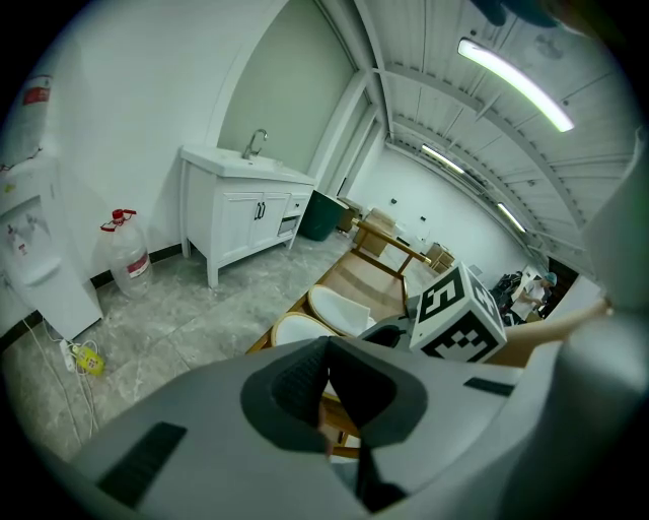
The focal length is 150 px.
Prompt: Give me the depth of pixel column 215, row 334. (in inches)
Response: I'd say 27.8 inches.

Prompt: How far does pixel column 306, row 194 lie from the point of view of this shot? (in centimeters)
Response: Close to 132.7 centimeters.

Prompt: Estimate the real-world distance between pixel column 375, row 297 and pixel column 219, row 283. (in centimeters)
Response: Somewhere around 104.6 centimeters.

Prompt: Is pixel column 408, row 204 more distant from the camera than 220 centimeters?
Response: Yes.

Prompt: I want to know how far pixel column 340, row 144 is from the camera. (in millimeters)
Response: 2404 millimeters, roughly.

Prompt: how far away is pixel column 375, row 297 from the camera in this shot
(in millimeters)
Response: The camera is 480 millimeters from pixel column 375, row 297.

